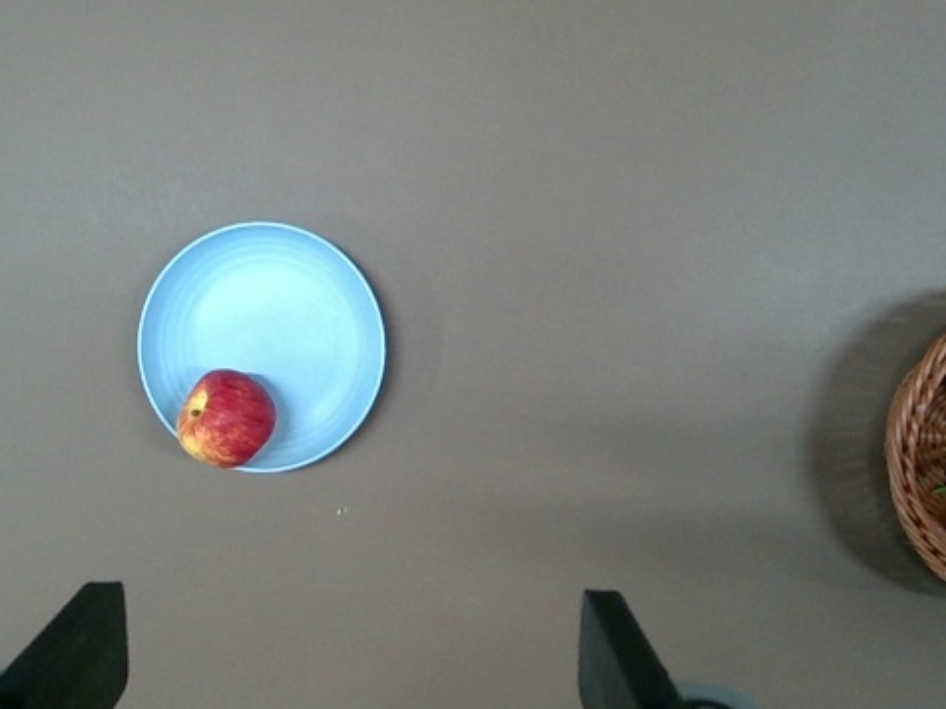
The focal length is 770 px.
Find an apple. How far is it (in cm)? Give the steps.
Pixel: (226, 423)
Endpoints: (205, 463), (248, 378)
Span in the image = sqrt((248 - 205)^2 + (463 - 378)^2) = 95 px
Physical span ≈ 7.2 cm
Depth = focal length * physical span / span in the image = 770 * 7.2 / 95 = 58.4 cm
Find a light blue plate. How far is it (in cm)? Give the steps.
Pixel: (261, 299)
Endpoints: (151, 287), (372, 401)
Span in the image = sqrt((372 - 151)^2 + (401 - 287)^2) = 249 px
Physical span ≈ 20.0 cm
Depth = focal length * physical span / span in the image = 770 * 20.0 / 249 = 61.8 cm
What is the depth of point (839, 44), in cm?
60.4
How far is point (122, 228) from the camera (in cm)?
63.9
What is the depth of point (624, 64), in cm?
61.3
